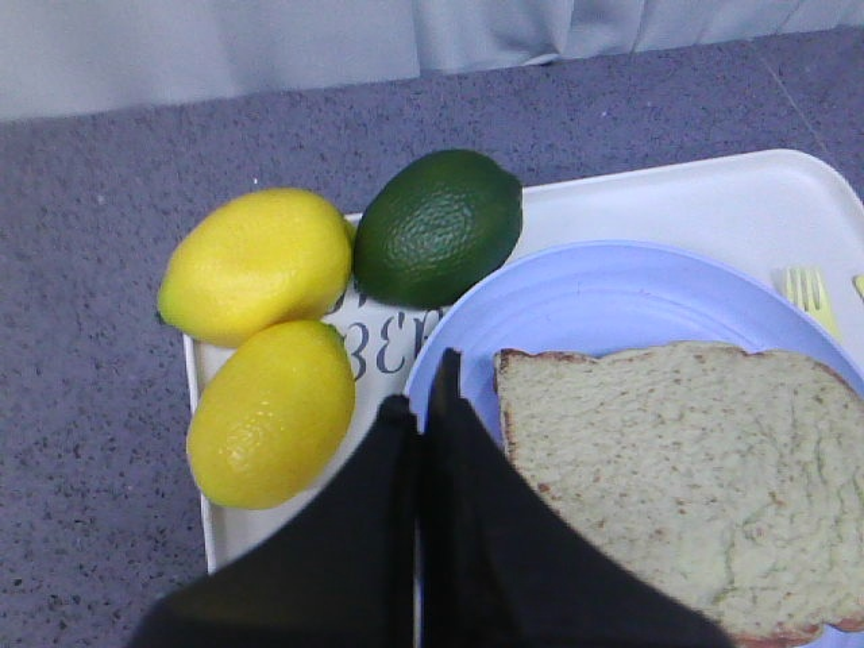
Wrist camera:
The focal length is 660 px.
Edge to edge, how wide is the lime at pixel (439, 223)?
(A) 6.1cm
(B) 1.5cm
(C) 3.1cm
A
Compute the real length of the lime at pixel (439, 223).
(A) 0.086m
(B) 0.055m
A
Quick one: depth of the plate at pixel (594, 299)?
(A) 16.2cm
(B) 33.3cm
B
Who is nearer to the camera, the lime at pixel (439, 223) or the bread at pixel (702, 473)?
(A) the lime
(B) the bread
B
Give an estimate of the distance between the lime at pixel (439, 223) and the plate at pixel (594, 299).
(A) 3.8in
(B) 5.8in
A
